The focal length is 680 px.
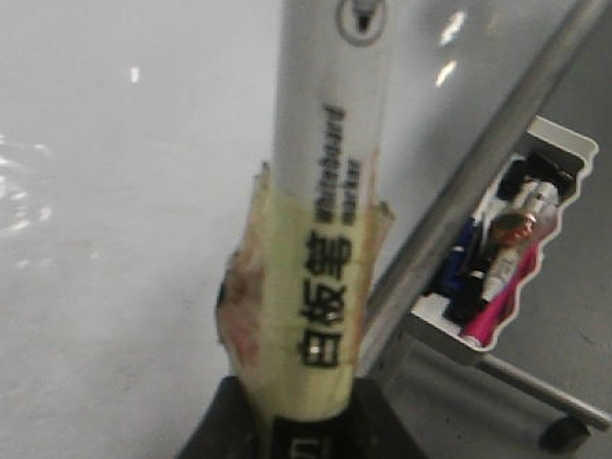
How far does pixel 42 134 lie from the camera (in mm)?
186

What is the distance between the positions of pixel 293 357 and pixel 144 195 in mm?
129

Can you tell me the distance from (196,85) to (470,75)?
0.501 feet

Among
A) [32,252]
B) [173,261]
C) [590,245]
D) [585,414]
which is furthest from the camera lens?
[590,245]

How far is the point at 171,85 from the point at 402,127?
0.362ft

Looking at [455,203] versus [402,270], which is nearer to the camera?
[402,270]

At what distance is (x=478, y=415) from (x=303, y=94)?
1.120m

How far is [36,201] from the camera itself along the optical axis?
0.603 feet

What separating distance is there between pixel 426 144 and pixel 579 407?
94.8 cm

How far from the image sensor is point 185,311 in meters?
0.212

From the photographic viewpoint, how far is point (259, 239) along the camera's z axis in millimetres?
92

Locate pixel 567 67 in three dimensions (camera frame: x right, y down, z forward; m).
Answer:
(0.140, -0.087, 0.370)

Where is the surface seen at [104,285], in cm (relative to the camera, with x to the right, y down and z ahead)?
(-5.8, 1.6, 19.5)

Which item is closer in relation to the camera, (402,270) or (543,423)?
(402,270)

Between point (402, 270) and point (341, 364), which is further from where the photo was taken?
point (402, 270)

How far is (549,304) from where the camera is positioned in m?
1.233

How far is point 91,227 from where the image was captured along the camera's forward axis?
19.3cm

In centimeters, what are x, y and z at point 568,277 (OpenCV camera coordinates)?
(48.6, 8.8, 127.2)

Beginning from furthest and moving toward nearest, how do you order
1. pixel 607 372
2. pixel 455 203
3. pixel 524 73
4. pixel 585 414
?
pixel 607 372 > pixel 585 414 > pixel 524 73 > pixel 455 203

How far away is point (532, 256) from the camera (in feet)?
1.530

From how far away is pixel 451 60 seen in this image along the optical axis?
311mm

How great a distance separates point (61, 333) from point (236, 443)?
112 millimetres

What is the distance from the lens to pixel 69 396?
186 millimetres
